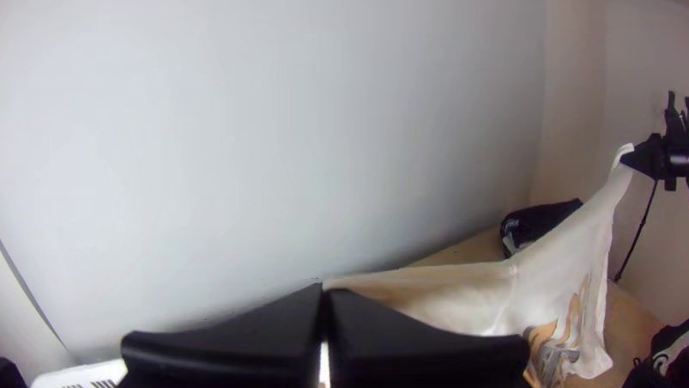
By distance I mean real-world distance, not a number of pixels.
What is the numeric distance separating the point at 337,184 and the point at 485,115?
510mm

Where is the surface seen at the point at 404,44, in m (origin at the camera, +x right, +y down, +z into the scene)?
(0.145, -0.352, 0.624)

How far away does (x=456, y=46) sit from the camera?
67.9 cm

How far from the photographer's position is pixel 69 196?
432mm

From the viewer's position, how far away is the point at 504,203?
101.2 cm

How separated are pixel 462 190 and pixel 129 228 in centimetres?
91.8

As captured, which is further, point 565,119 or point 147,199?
point 565,119

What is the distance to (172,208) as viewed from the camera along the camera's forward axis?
1.803 ft

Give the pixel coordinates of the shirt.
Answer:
(473, 289)

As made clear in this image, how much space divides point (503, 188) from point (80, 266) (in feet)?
4.359

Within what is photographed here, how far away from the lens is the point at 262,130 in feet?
1.888

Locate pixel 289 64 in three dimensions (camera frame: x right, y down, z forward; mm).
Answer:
(-105, -260, 545)

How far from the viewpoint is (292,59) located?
1.782ft

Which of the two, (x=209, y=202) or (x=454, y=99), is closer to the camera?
(x=209, y=202)

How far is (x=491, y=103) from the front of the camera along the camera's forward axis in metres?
0.802

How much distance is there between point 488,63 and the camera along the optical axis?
0.745 m

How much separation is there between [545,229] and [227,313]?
878 mm
